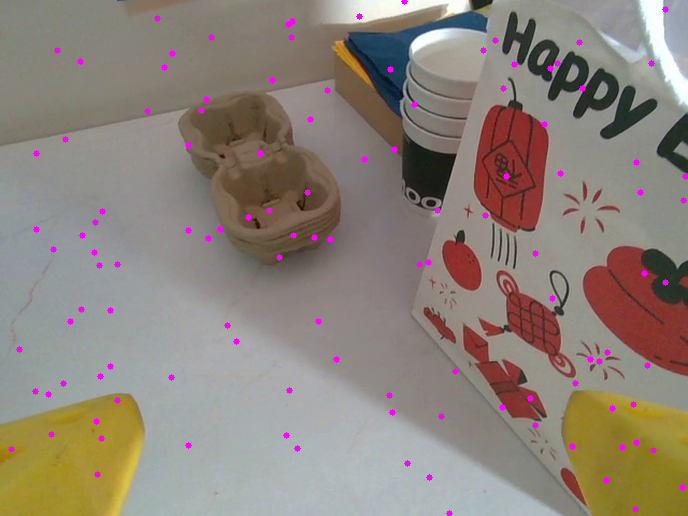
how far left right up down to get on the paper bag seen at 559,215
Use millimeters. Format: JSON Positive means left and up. {"left_mm": -91, "up_mm": 9}
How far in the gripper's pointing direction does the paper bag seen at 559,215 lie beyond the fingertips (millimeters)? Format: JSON {"estimate_mm": 104}
